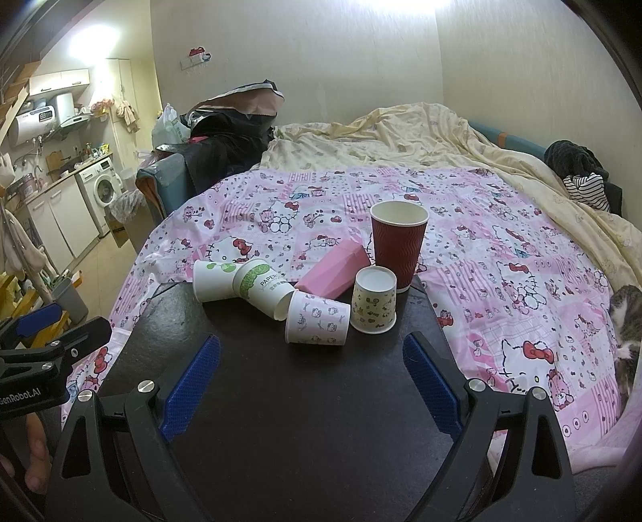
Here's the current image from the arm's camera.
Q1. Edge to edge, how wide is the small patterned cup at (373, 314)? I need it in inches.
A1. About 2.2 inches.

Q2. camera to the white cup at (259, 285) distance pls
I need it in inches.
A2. About 13.1 inches.

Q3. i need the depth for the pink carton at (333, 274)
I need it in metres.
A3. About 0.350 metres.

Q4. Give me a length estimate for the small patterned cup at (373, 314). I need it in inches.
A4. About 3.6 inches.

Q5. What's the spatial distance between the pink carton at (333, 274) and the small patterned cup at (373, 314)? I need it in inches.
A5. About 3.3 inches.

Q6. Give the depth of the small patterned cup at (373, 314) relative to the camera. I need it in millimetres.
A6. About 304 millimetres.

